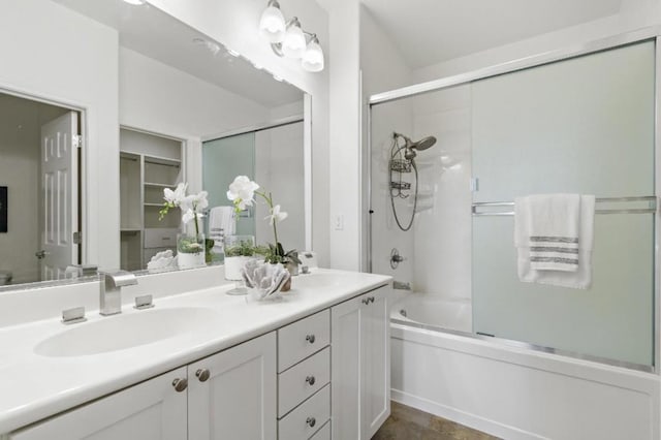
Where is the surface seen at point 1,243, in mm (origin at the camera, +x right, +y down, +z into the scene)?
(-926, 65, 909)

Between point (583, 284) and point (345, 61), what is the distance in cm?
190

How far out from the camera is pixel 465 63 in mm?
2857

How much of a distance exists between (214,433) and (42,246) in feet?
2.48

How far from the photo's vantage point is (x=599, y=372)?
1.50 meters

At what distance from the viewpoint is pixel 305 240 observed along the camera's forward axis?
2062 millimetres

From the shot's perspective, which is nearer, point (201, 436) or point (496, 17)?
point (201, 436)

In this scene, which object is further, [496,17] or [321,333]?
[496,17]

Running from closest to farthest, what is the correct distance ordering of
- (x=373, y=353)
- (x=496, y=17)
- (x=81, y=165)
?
(x=81, y=165) < (x=373, y=353) < (x=496, y=17)

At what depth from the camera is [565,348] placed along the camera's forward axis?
1678 mm

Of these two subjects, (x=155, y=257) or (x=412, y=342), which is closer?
(x=155, y=257)

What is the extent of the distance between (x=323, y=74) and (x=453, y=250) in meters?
1.82

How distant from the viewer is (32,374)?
620 millimetres

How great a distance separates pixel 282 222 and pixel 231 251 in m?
0.55

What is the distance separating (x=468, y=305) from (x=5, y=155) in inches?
110

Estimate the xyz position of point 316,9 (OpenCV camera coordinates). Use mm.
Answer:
(-92, -1384, 2127)

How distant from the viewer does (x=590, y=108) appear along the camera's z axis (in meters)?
1.65

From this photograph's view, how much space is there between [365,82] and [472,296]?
1.58 metres

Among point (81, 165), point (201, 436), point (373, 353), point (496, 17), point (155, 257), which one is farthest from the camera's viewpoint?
point (496, 17)

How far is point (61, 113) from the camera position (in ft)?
3.34

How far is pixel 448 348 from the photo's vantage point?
1.85 meters

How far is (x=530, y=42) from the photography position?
260 cm

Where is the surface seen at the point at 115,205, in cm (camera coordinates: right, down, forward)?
(-77, -5, 116)
